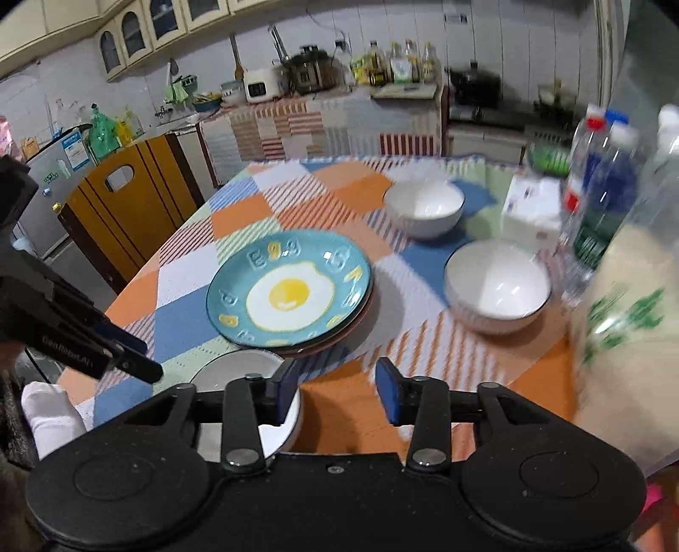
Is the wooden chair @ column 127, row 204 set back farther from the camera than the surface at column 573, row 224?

Yes.

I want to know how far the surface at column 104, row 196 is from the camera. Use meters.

Approximately 0.616 m.

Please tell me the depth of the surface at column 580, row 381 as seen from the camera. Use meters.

Approximately 0.206 m.

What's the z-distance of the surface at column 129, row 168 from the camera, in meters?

Approximately 0.678 m.

